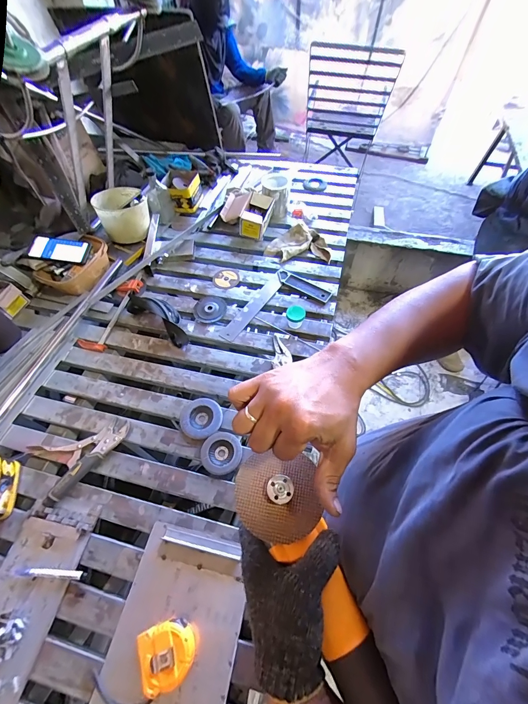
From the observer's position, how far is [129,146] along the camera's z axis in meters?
1.188

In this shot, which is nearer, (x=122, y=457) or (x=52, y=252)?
(x=122, y=457)

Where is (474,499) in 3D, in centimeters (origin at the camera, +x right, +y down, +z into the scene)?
(15.9, 11.1, 23.2)

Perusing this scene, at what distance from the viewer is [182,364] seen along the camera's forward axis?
2.634 ft

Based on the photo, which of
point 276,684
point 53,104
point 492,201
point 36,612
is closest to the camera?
point 276,684

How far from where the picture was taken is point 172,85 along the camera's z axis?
107.7 centimetres

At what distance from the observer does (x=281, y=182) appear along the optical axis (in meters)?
1.070

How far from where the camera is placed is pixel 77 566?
55.9cm

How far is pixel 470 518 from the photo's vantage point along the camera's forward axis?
0.233 metres

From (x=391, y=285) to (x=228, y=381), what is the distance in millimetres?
1572

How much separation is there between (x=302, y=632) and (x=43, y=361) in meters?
0.835

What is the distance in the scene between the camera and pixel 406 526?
0.270 m

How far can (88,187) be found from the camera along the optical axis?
3.806 ft

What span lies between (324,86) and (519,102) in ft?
4.262

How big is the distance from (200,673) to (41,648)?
26.7cm

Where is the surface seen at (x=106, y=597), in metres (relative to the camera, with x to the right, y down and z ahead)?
(-0.273, 0.426, 0.534)

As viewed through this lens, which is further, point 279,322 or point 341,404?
point 279,322

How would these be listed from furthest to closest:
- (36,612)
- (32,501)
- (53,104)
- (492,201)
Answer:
(492,201)
(53,104)
(32,501)
(36,612)

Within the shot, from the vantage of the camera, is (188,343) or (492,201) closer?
(188,343)

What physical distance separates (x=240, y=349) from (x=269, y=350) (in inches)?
3.10

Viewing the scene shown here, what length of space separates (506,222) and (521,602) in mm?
1202

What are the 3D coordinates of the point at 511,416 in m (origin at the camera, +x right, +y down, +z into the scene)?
(0.194, 0.051, 0.240)

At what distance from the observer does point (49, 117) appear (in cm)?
86.2
